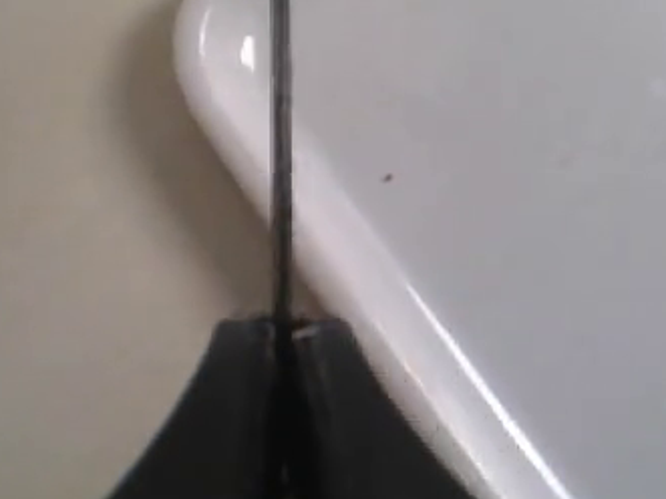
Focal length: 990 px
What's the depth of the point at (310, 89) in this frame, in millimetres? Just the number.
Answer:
210
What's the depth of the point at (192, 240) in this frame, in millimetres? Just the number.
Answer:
204
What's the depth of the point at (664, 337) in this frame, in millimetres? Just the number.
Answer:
200
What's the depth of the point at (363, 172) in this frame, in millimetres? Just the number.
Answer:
206
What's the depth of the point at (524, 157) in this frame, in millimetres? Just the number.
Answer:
208
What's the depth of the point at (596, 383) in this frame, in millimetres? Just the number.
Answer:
198
